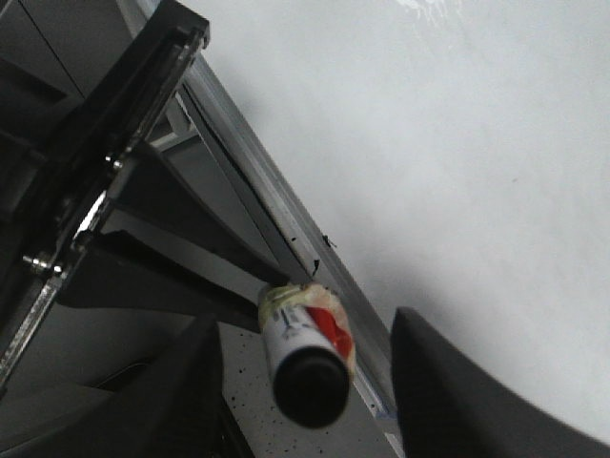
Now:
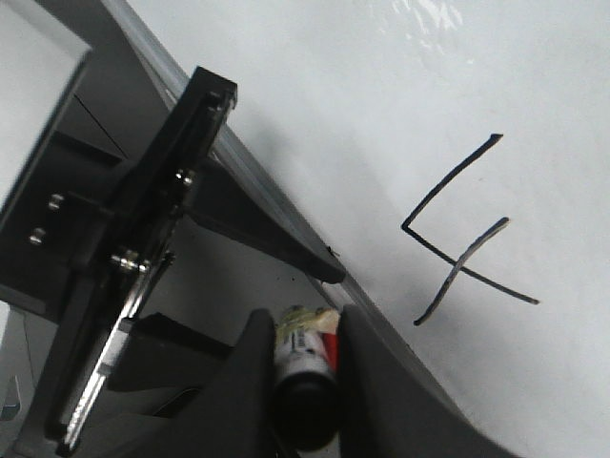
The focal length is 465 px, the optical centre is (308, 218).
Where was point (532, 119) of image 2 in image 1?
[584, 119]
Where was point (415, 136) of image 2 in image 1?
[442, 124]
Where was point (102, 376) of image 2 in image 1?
moved
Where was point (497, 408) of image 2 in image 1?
hidden
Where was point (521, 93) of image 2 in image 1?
[576, 88]
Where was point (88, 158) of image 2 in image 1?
moved
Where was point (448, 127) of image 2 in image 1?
[483, 117]
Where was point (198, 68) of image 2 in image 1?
moved
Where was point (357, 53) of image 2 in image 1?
[386, 22]
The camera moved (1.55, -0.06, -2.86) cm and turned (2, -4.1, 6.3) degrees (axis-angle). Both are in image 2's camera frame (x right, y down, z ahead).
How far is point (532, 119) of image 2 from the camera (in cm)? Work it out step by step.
In image 1: (584, 119)
Lens distortion: small
With the camera's turn undone = (584, 119) rotated by (-2, 4.1, -6.3) degrees = (616, 99)
Parallax in x = 616 - 532 = 84 px
Pixels from centre = 616 - 308 = 308 px
Depth = (focal length · move right - pixels from centre · move ahead) / parallax = (465 · 1.55 - 308 · (-2.86)) / 84 = (720.75 - (-880.88)) / 84 = 1601.63 / 84 = 19.1 cm
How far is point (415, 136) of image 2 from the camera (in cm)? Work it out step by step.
In image 1: (442, 124)
Lens distortion: small
With the camera's turn undone = (442, 124) rotated by (-2, 4.1, -6.3) degrees = (467, 123)
Parallax in x = 467 - 415 = 52 px
Pixels from centre = 467 - 308 = 159 px
Depth = (focal length · move right - pixels from centre · move ahead) / parallax = (465 · 1.55 - 159 · (-2.86)) / 52 = (720.75 - (-454.74)) / 52 = 1175.49 / 52 = 22.6 cm
